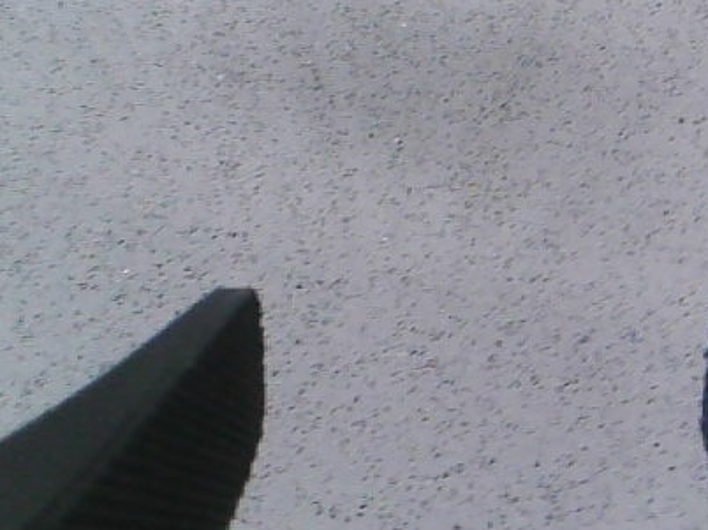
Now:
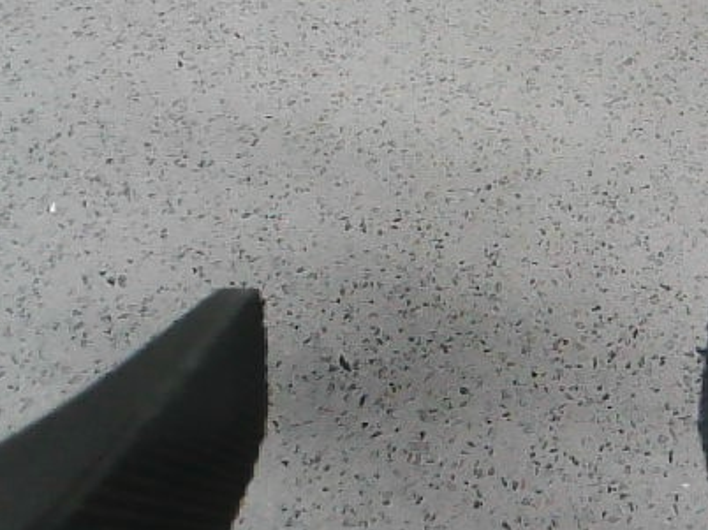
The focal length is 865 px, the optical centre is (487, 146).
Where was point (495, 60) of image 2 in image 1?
[460, 333]
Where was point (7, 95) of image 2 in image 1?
[20, 355]
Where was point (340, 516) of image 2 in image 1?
out of view
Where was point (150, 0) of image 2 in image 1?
[148, 250]
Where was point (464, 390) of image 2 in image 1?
out of view
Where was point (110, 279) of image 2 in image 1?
out of view
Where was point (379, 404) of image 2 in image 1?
out of view
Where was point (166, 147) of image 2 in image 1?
hidden
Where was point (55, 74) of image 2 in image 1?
[62, 333]
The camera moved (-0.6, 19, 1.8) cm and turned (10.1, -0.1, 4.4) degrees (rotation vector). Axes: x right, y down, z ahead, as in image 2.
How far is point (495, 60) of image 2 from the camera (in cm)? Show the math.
Match in image 1: (460, 333)
Lens distortion: small
With the camera's turn undone = (460, 333) rotated by (-10.1, 0.1, -4.4) degrees = (481, 502)
Shift in y = 502 - 60 = 442 px
Pixels from centre = 502 - 146 = 356 px
Depth = (focal length · move down - pixels from centre · move ahead) / shift = (865 · 19 - 356 · 1.8) / 442 = (16435 - 640.8) / 442 = 15794.2 / 442 = 35.7 cm
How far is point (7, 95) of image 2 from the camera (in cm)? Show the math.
Match in image 1: (20, 355)
Lens distortion: small
With the camera's turn undone = (20, 355) rotated by (-10.1, 0.1, -4.4) degrees = (16, 564)
Shift in y = 564 - 95 = 469 px
Pixels from centre = 564 - 146 = 418 px
Depth = (focal length · move down - pixels from centre · move ahead) / shift = (865 · 19 - 418 · 1.8) / 469 = (16435 - 752.4) / 469 = 15682.6 / 469 = 33.4 cm
